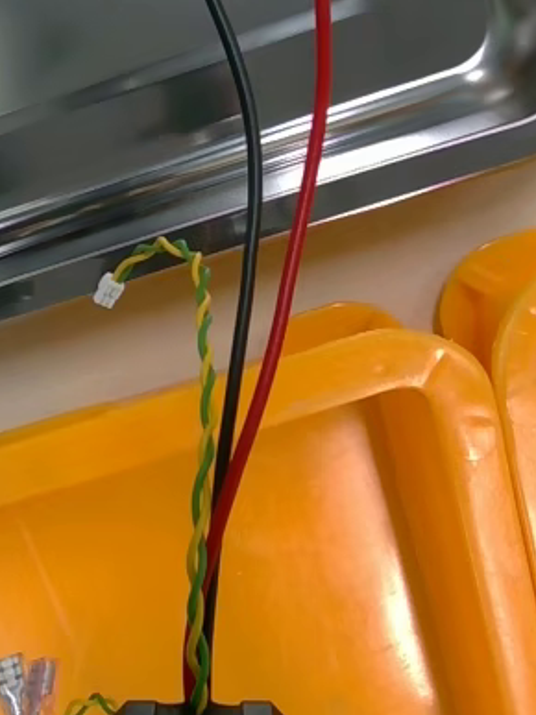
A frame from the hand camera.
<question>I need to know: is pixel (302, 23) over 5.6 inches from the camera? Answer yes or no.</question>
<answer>Yes</answer>
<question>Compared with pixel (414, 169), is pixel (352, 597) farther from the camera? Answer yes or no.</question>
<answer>Yes</answer>
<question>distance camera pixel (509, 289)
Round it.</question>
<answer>9 inches.</answer>
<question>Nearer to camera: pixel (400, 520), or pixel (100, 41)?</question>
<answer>Pixel (100, 41), I think.</answer>
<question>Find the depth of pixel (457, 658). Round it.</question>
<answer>Close to 10 inches.</answer>
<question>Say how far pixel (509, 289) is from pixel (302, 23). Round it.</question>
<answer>It comes to 4 inches.</answer>
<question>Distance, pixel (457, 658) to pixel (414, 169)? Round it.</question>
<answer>That's roughly 7 inches.</answer>
